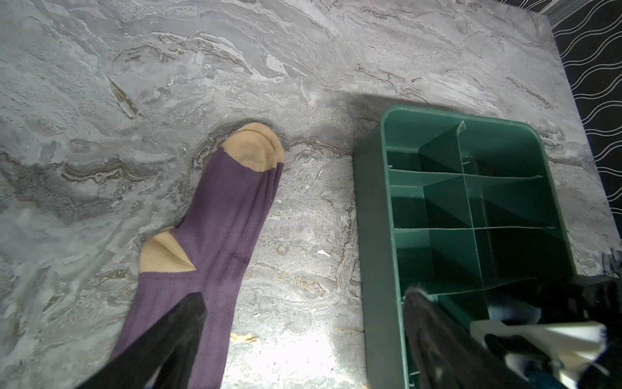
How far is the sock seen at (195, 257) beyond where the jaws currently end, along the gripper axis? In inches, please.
Close to 4.4in.
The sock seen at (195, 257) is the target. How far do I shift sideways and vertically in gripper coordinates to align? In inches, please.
It's 4.5in to the left and 3.1in down in the gripper's frame.
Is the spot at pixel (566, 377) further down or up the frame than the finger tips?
In the frame, the spot at pixel (566, 377) appears further down.
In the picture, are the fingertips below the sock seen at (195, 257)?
Yes.
